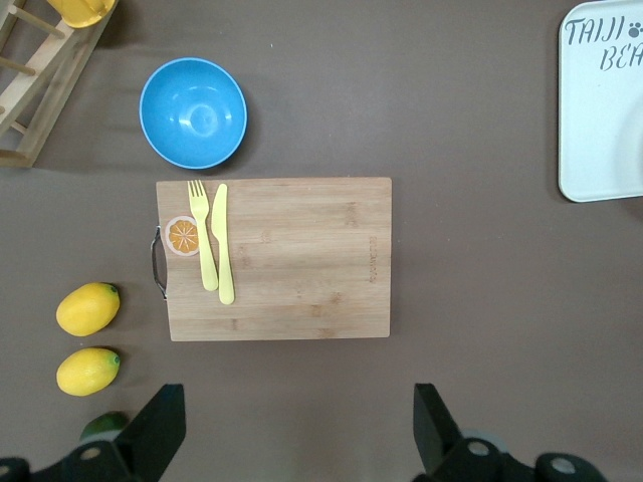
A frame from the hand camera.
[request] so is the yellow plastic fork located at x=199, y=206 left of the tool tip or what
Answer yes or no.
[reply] yes
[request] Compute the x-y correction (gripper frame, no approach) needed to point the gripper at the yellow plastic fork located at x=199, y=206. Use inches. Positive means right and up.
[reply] [-6.5, 3.3]
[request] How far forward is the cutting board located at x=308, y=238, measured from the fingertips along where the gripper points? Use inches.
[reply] 15.5
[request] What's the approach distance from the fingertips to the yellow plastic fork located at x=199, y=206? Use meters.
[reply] 0.382
